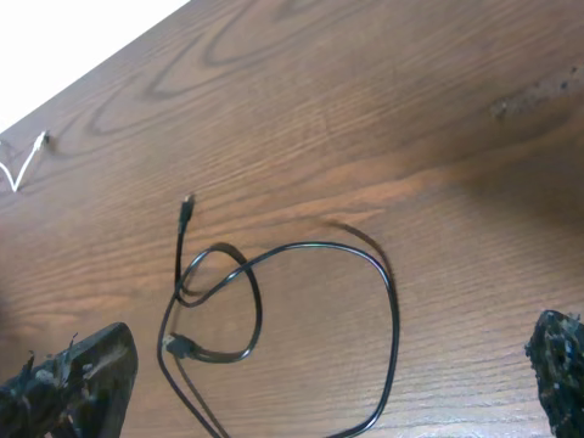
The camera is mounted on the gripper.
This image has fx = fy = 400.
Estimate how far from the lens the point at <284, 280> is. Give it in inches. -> In this image, the depth of the point at <284, 280> is roughly 13.2 inches.
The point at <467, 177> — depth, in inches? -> From where the picture was taken, the point at <467, 177> is about 10.9 inches away.
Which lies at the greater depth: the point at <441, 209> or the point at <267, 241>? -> Of the point at <441, 209> and the point at <267, 241>, the one sitting further away is the point at <267, 241>.
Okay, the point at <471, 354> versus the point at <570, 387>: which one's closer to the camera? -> Comparing how far the point at <471, 354> and the point at <570, 387> are from the camera, the nearer is the point at <570, 387>.
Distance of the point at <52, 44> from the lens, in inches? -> From where the picture was taken, the point at <52, 44> is about 20.9 inches away.
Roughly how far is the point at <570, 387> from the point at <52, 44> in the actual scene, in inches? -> The segment joining the point at <570, 387> and the point at <52, 44> has a length of 25.1 inches.
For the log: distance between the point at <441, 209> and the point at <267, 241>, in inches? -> The direct distance between the point at <441, 209> and the point at <267, 241> works out to 6.0 inches.
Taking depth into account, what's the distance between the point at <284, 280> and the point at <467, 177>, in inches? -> The estimated distance from the point at <467, 177> to the point at <284, 280> is 6.6 inches.
